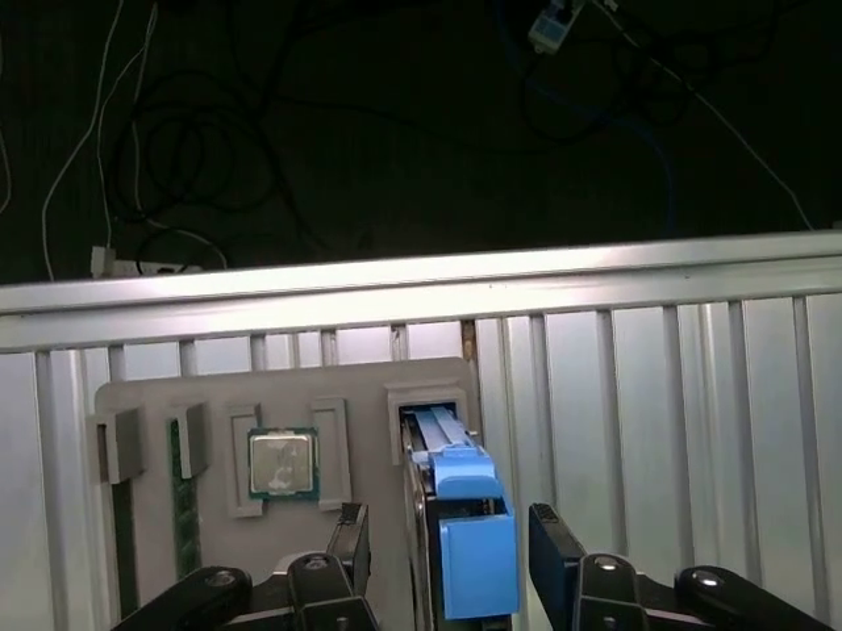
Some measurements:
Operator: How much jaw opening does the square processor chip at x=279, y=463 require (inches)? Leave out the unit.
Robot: 1.4
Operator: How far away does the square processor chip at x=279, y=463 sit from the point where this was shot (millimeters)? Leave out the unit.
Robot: 272
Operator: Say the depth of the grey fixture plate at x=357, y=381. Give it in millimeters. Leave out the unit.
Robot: 288
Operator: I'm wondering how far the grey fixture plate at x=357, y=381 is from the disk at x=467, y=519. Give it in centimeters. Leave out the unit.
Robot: 15.8
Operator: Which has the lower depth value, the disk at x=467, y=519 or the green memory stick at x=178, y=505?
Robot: disk
